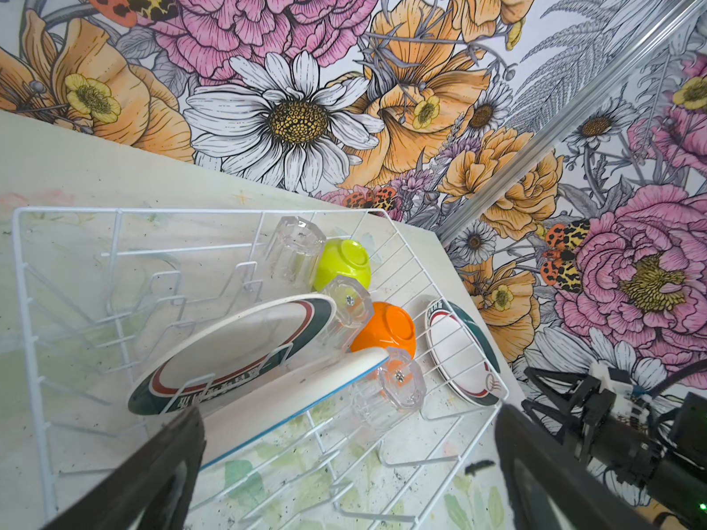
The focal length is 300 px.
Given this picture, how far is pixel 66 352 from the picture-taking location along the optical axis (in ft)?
0.90

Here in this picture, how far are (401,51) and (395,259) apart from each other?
37.4 centimetres

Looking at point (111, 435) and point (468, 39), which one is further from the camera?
point (468, 39)

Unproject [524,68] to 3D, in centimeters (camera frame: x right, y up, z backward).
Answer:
(33.7, 36.3, -57.7)

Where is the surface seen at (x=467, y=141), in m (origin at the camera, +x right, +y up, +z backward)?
(0.262, 0.267, -0.679)

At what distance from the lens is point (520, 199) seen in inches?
30.80

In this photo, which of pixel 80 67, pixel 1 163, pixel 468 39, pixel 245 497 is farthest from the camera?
pixel 468 39

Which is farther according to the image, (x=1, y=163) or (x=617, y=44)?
(x=617, y=44)

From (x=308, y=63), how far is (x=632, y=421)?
63.9cm

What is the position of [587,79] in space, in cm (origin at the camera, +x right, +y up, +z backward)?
(51.5, 38.3, -64.8)

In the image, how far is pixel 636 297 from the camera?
595 mm

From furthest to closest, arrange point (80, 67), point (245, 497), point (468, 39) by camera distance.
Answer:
1. point (468, 39)
2. point (80, 67)
3. point (245, 497)

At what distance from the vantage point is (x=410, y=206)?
2.619 feet

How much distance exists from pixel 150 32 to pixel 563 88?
0.78m

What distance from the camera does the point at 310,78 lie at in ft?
1.54

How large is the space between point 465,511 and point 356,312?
0.31m

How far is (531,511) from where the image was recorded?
0.273ft

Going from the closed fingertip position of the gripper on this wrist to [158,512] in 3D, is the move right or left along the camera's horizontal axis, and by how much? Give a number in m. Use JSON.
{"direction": "left", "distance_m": 0.049}

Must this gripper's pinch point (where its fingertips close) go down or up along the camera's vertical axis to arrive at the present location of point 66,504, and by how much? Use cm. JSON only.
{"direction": "down", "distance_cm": 12.0}

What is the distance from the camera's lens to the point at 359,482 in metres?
0.36

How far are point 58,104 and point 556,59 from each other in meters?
0.85

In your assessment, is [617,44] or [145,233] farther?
[617,44]

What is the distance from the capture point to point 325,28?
16.66 inches

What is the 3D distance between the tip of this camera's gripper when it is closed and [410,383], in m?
0.26

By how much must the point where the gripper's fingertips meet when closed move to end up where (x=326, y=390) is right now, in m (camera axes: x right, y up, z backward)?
(-0.014, -0.019, -0.077)

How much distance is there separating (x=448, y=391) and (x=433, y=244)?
40.8cm

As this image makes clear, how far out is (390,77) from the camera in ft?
1.67
